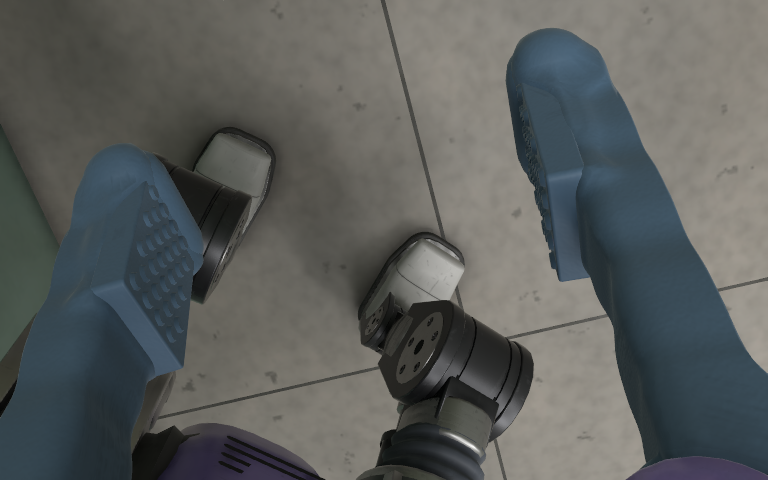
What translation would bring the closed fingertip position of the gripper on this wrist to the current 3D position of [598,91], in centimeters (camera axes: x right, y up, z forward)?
(4.3, 0.8, -2.4)

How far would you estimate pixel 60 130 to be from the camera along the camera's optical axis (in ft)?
3.356

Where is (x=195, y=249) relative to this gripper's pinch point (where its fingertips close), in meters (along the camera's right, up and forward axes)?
(-0.030, -0.018, 0.004)

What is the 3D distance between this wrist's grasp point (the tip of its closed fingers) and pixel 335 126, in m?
0.899

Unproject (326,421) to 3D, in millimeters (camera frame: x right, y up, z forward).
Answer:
(-102, -323, 1216)

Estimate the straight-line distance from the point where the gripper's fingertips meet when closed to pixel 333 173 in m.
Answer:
0.917

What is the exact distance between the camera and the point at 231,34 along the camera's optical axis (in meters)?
0.970

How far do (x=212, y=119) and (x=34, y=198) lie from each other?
0.312 m

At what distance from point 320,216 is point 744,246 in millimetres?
675

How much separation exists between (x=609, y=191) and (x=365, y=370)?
1.110 metres

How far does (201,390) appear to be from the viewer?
3.915 feet

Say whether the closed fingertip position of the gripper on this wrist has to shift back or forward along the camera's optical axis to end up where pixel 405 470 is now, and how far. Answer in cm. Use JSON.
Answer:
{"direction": "forward", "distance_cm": 49.4}

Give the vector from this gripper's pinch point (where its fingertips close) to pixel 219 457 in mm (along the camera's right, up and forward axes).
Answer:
(-121, -187, 400)

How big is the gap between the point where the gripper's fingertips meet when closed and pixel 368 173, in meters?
0.914

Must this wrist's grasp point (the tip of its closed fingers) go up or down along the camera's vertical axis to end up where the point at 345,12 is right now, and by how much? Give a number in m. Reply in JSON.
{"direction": "up", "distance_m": 0.303}

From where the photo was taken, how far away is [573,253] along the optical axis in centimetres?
10.5

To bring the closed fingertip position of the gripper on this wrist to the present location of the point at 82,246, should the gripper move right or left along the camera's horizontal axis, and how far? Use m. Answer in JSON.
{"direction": "left", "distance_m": 0.043}

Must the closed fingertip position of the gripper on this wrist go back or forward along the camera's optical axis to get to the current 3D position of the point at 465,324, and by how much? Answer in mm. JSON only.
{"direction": "forward", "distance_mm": 594}

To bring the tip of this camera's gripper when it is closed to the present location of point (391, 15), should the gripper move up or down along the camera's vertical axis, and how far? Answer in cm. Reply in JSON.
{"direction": "up", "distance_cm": 29.9}

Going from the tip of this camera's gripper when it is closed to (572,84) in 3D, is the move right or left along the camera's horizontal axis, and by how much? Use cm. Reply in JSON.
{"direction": "right", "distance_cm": 3.9}
